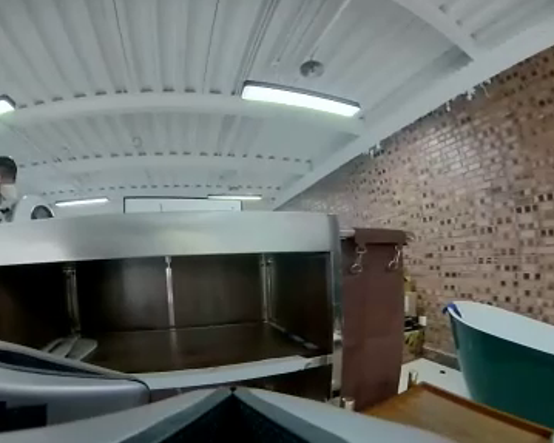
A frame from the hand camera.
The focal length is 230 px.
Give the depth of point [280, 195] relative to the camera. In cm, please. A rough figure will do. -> Roughly 570cm.
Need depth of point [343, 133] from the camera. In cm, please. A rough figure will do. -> 351cm from the camera.
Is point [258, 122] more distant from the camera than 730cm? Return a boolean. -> False
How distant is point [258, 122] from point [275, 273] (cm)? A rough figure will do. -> Approximately 281cm.
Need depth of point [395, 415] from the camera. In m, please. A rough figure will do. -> Around 0.37m.
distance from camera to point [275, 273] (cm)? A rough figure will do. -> Maybe 81cm.
